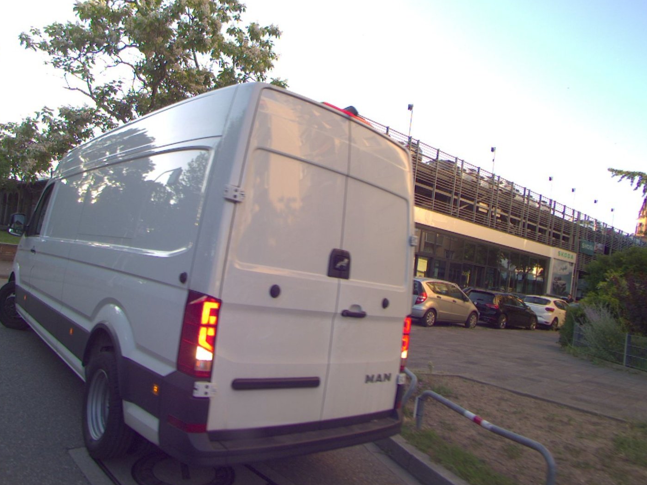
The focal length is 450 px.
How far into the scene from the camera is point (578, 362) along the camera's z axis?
34.4 ft

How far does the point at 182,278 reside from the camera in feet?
8.31

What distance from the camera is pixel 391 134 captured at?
11.2 feet

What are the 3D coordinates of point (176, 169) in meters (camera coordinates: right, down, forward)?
(-0.97, -0.46, 2.93)

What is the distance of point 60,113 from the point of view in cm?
1408

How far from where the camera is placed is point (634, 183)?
92.0ft

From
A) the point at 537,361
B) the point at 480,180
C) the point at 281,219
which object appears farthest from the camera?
the point at 480,180

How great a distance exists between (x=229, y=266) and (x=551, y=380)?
23.8 ft

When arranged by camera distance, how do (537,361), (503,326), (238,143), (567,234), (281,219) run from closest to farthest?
(238,143) → (281,219) → (537,361) → (503,326) → (567,234)

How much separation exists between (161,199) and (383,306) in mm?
1676

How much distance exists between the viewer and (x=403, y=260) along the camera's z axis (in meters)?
3.48

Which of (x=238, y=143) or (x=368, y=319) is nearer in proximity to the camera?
(x=238, y=143)

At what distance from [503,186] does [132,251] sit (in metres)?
39.8

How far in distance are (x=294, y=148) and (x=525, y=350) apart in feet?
34.7

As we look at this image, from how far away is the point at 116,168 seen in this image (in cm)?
378

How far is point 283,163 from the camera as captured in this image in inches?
105

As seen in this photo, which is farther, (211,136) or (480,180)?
(480,180)

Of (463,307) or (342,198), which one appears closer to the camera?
(342,198)

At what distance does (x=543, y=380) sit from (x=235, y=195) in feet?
23.6

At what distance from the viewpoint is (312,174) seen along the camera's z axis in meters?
2.82

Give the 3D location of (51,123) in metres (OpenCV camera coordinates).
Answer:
(-9.17, -3.88, 14.69)

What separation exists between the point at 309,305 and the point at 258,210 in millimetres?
638

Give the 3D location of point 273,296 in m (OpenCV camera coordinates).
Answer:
(-0.29, 0.30, 2.58)
